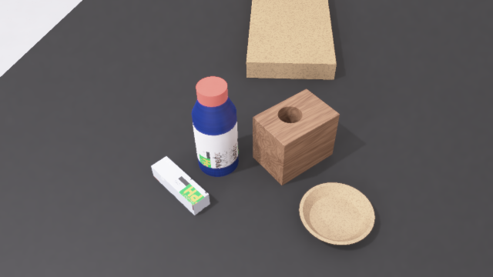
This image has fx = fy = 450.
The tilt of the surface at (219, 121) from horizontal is 66 deg.
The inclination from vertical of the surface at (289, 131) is 90 deg.
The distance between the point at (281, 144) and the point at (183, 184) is 11.0cm.
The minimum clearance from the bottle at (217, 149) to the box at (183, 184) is 2.3cm.
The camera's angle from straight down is 44 deg.
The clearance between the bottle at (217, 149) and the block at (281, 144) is 1.7cm.
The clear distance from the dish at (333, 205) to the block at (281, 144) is 2.9cm.
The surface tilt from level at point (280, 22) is 0 deg.
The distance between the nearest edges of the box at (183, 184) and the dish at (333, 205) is 9.3cm.
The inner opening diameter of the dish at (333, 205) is 6.7cm.
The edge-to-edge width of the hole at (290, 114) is 2.6cm.
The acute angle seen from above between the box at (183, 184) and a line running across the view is 47 deg.
